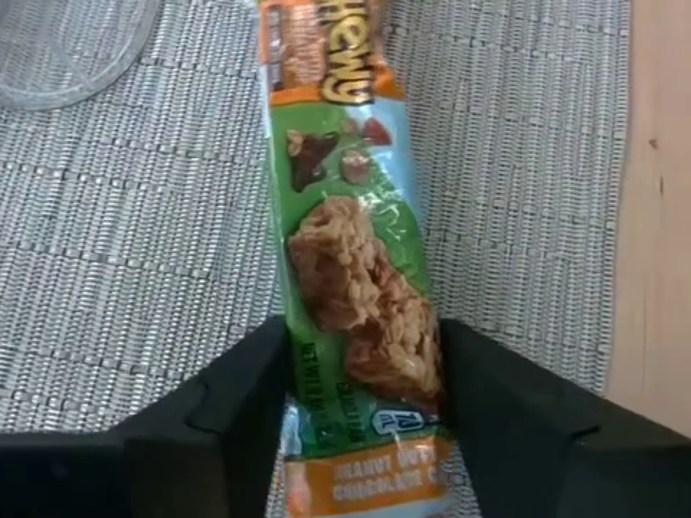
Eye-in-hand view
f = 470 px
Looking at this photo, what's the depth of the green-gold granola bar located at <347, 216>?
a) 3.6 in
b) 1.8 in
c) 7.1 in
a
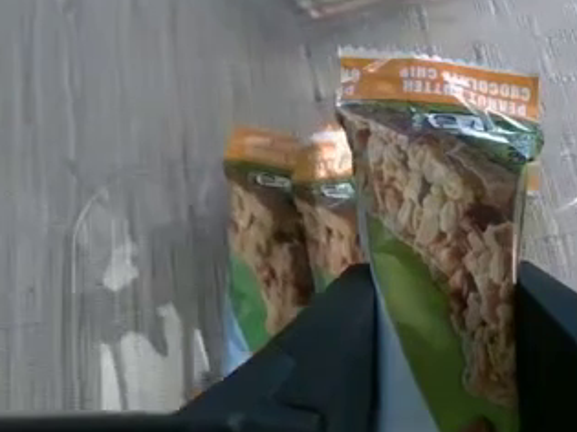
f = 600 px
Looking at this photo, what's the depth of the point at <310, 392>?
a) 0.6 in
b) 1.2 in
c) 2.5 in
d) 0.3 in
c
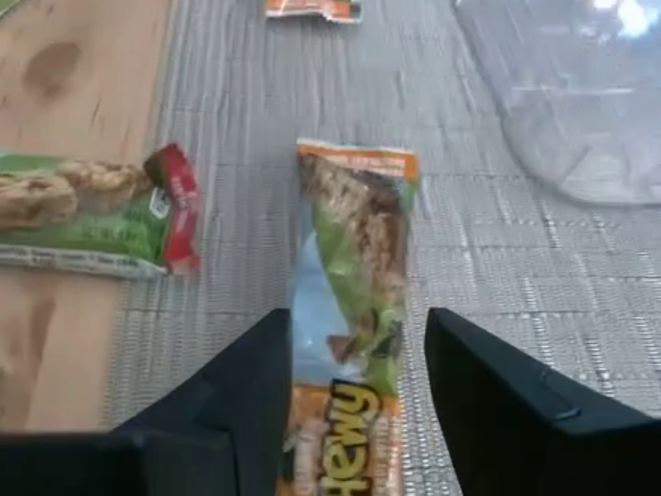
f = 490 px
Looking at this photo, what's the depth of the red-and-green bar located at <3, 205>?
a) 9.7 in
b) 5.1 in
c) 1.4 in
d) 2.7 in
b
